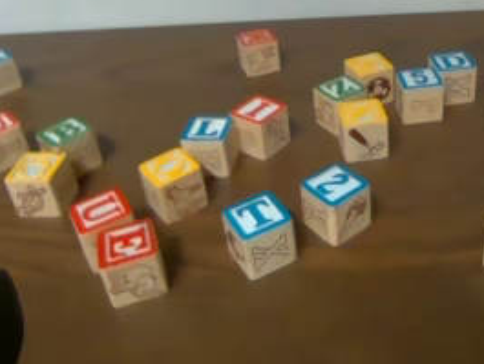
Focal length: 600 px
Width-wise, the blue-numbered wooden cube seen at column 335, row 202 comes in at 4.0 cm.
